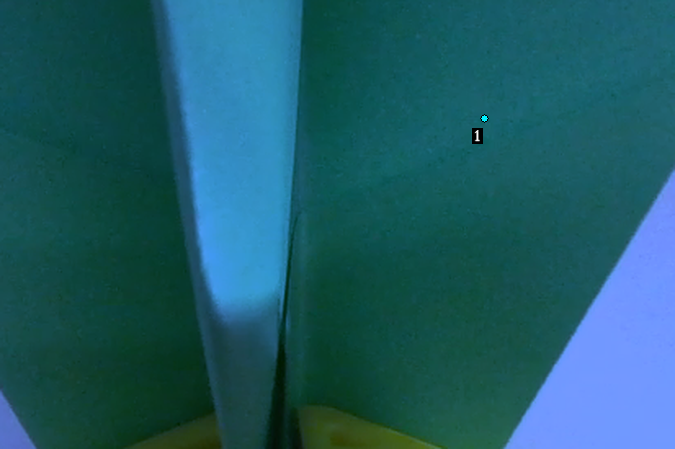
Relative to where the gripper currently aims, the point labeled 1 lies 26mm to the right and 46mm up.
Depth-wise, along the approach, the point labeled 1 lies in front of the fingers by 8mm.
